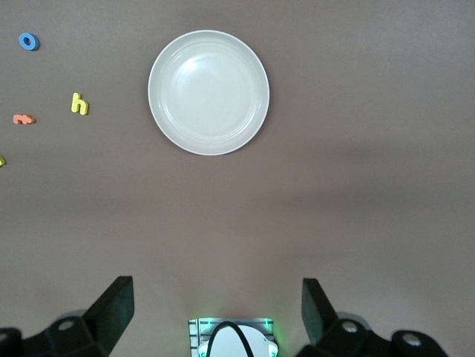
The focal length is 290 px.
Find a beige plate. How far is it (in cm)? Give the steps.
Location: (208, 91)
Edges: (208, 30), (208, 155)
Apparent size = 155 - 30 = 125 px
Physical size ~ 20.0 cm
Distance = focal length * physical size / apparent size = 290 * 20.0 / 125 = 46.4 cm
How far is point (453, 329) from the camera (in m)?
0.681
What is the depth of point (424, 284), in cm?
63.6
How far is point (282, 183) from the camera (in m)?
0.550
